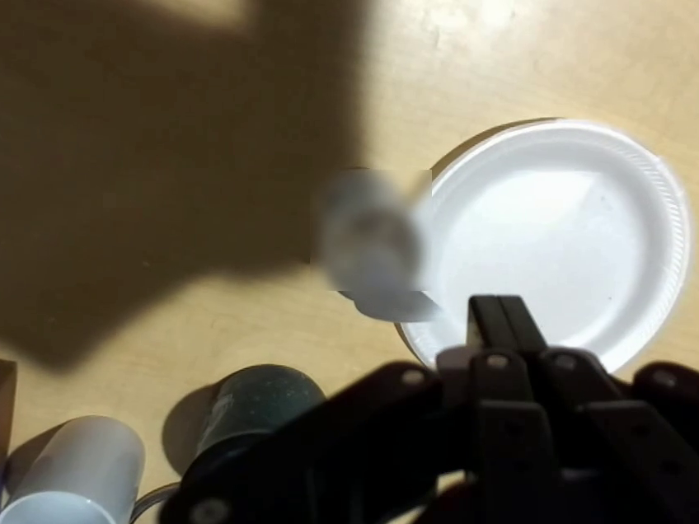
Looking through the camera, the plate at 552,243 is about 17.2 in away.
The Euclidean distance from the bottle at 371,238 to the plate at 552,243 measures 7.1 in.
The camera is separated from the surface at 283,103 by 15.4 in.
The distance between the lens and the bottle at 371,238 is 12.5 in.
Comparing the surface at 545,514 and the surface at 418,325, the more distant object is the surface at 418,325.
